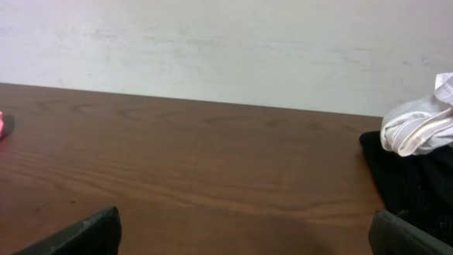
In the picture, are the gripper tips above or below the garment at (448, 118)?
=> below
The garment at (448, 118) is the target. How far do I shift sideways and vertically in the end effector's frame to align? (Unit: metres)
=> right: 0.223, down: 0.025
